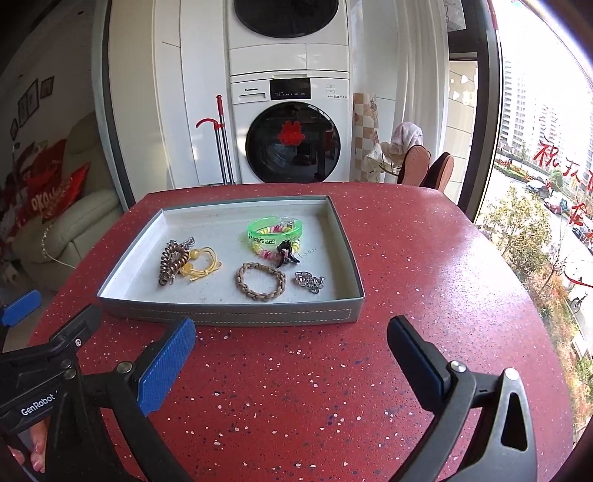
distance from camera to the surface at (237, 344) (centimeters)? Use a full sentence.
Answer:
The surface at (237, 344) sits 19.5cm from the camera.
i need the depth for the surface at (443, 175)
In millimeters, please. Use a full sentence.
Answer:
The distance from the camera to the surface at (443, 175) is 700mm.
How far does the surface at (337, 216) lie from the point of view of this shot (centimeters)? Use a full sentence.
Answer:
Seen from the camera, the surface at (337, 216) lies at a depth of 29.6cm.
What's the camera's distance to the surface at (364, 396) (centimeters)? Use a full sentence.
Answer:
From the viewpoint of this photo, the surface at (364, 396) is 14.9cm away.
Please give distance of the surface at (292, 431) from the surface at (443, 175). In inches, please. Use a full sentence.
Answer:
The 3D distance between the surface at (292, 431) and the surface at (443, 175) comes to 36.6in.
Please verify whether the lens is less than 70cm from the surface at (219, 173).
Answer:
No
